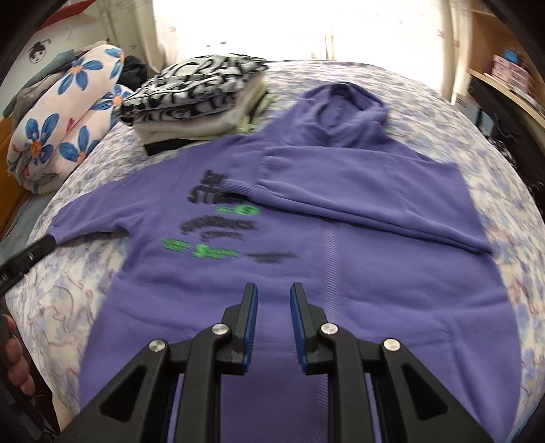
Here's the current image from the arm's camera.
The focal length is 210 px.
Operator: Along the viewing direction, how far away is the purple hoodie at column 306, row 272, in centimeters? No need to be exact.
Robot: About 19 cm
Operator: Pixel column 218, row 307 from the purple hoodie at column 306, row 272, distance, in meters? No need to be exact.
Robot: About 0.09 m
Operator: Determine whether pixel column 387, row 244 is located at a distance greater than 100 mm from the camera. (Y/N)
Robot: Y
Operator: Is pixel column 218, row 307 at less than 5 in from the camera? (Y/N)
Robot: N
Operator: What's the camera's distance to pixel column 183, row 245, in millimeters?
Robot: About 218 mm
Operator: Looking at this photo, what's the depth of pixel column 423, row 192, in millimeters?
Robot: About 243 mm
